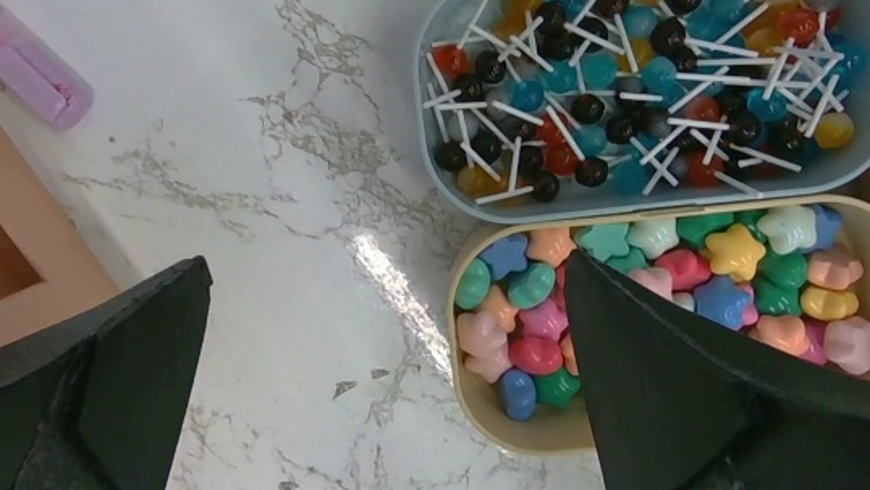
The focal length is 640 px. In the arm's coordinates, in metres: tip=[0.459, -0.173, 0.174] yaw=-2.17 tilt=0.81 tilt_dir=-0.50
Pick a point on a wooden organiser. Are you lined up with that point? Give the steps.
Wooden organiser: at (5, 267)
Going straight down, the gripper lands at: (422, 201)
Error right in the image ≈ -0.195 m
Error up in the image ≈ -0.029 m
Image right, in the arm's axes = (cos(yaw), sin(yaw)) = (cos(-2.17), sin(-2.17)) = (-0.564, -0.826)
Image up, in the arm's axes = (-sin(yaw), cos(yaw)) = (0.826, -0.564)
Move = error right × image right + error up × image up = -0.195 × (-0.564, -0.826) + (-0.029) × (0.826, -0.564) = (0.086, 0.177) m
Target = tip + move = (0.459, -0.173) + (0.086, 0.177) = (0.545, 0.004) m
Distance to move = √(0.086² + 0.177²) = 0.197 m
Lined up (within 0.02 m)? 0.197 ≥ 0.02, so no
